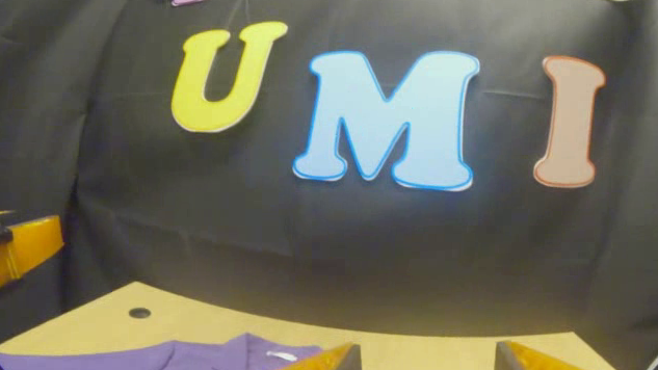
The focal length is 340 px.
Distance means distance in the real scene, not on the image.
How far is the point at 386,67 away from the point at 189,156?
1.656 feet

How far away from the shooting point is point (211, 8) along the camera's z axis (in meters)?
0.796

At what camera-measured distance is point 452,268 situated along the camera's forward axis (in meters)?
0.598

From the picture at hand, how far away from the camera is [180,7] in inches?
32.69

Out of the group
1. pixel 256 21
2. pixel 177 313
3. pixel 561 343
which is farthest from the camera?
pixel 256 21

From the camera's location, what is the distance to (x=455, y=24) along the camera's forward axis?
59.2cm

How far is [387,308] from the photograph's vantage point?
0.635 m

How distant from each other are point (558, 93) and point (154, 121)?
3.179ft

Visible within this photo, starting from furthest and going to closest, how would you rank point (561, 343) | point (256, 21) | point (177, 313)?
point (256, 21)
point (177, 313)
point (561, 343)

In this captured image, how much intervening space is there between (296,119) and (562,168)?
55.3cm

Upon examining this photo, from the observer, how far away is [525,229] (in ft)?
1.825

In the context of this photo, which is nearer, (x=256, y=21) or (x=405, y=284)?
(x=405, y=284)

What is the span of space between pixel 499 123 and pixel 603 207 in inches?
11.97

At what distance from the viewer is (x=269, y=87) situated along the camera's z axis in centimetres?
71.3

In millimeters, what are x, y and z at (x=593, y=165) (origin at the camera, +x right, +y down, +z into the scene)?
(515, -49, 510)

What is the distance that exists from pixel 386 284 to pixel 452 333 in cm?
19.0

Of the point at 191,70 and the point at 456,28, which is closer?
the point at 456,28

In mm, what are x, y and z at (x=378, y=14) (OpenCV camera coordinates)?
(82, -425, 644)

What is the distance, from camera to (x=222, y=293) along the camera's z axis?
735 millimetres

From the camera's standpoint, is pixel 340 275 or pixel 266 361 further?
pixel 340 275

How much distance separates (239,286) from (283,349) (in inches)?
8.96

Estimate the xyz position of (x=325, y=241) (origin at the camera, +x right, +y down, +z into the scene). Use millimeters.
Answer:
(-9, 127, 662)

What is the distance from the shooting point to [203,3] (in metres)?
0.806
